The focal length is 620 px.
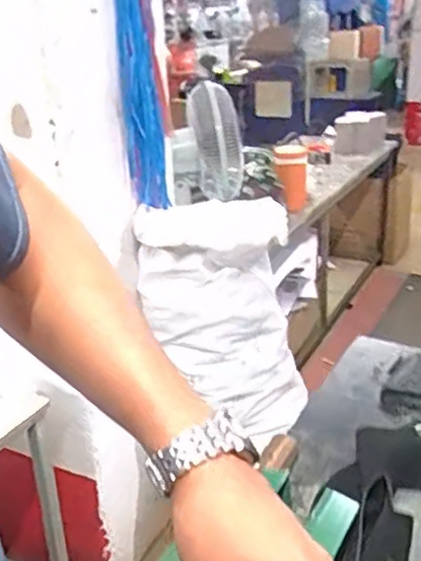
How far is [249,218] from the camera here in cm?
156.8

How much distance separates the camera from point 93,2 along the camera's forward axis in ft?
4.14

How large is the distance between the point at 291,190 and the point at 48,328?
2.04 m

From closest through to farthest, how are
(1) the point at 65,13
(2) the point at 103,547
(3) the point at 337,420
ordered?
(3) the point at 337,420
(1) the point at 65,13
(2) the point at 103,547

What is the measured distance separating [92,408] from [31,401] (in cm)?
23.5

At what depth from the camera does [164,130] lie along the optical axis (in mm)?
1513

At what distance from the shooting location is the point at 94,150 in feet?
4.83

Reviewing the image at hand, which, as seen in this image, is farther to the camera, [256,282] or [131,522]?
[131,522]

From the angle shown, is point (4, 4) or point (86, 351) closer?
point (86, 351)

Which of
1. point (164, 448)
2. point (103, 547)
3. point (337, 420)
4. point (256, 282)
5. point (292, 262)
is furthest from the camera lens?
point (292, 262)

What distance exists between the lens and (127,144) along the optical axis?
4.778 ft

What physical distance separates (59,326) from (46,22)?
1102 millimetres

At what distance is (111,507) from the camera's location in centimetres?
165.3

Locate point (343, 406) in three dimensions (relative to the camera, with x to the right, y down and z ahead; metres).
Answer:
(0.164, 0.154, 0.784)

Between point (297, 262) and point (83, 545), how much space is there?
125.0cm

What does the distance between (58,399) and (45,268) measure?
118.2cm

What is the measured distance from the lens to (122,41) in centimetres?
134.9

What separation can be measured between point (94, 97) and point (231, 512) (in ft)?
3.95

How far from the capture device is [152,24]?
1.38 metres

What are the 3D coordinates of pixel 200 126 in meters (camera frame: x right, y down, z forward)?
(-0.028, -0.426, 1.700)

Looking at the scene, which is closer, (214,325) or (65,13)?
(65,13)

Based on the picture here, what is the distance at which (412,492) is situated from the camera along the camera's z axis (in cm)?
61.1

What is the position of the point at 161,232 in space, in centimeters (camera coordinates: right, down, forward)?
(-11.7, -11.5, 149.5)
